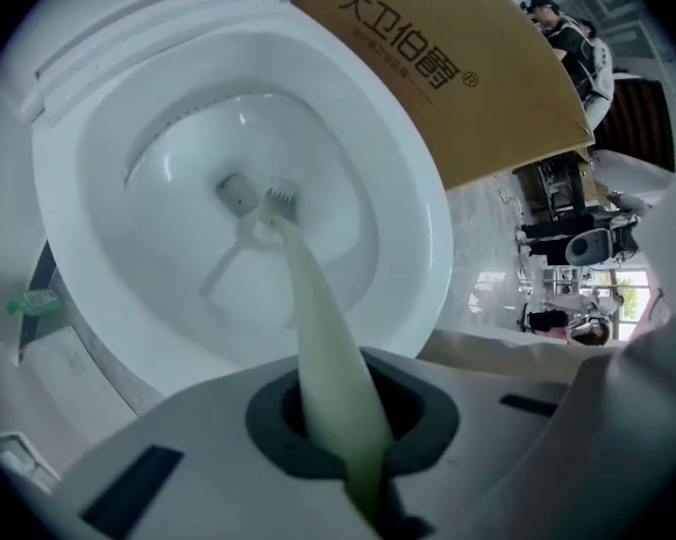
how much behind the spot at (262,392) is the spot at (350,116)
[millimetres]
92
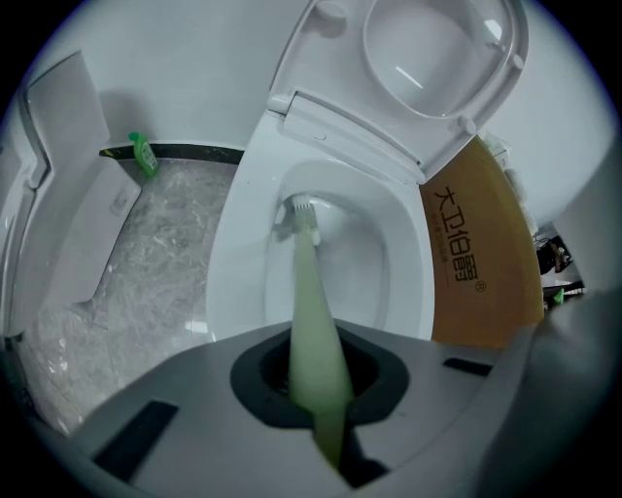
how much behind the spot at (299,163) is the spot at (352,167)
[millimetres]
43
